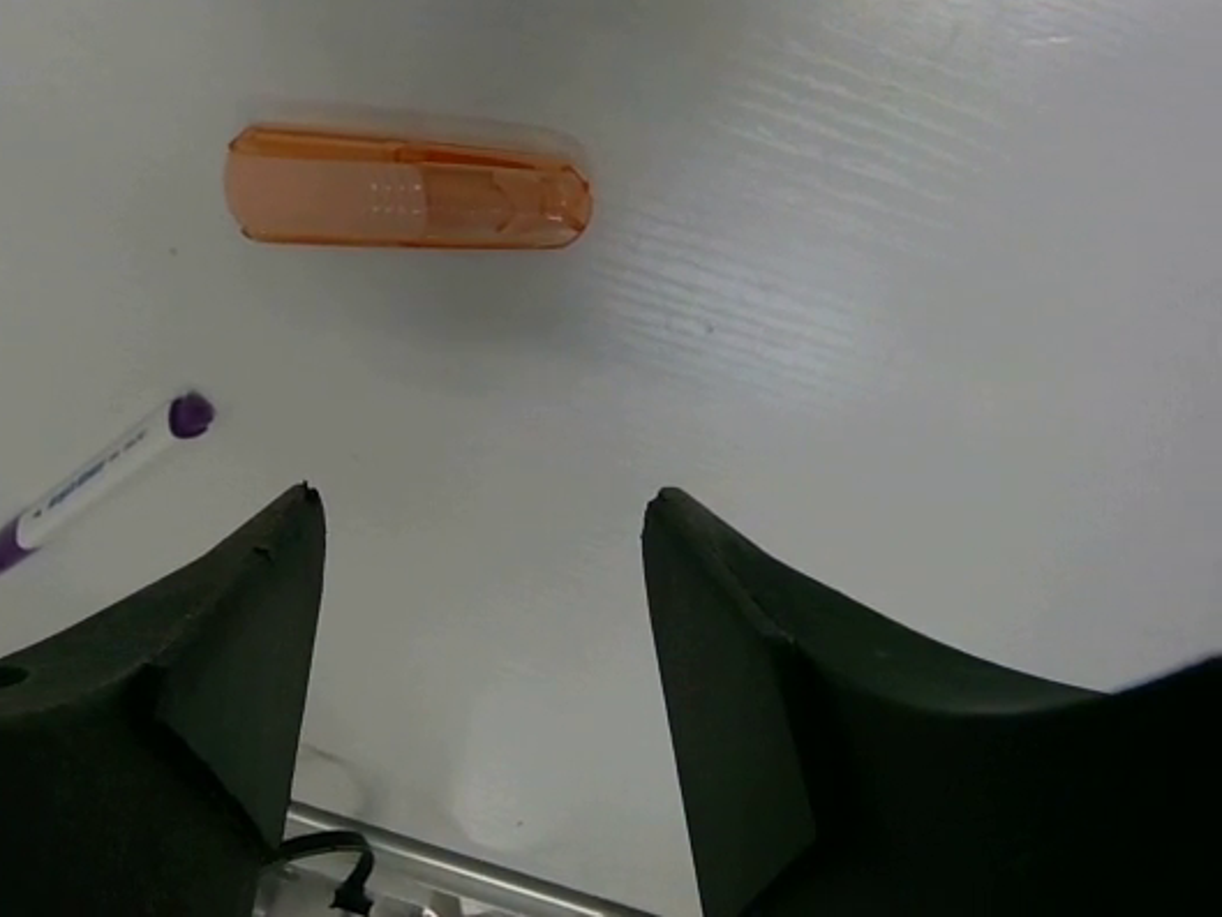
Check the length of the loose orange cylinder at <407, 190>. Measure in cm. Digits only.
8.5
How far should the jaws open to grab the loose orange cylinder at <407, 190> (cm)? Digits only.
2.5
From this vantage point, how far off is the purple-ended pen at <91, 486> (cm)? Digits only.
28.1
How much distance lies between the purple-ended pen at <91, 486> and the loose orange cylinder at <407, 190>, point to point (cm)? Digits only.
15.1
